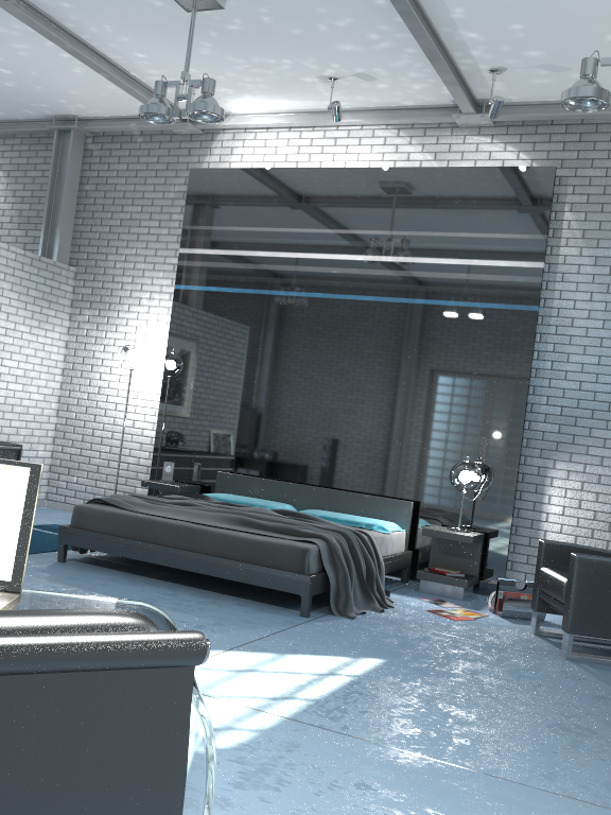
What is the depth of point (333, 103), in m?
7.606
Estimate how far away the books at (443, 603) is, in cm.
694.0
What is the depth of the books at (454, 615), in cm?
648.3
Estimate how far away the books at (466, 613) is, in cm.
662.1
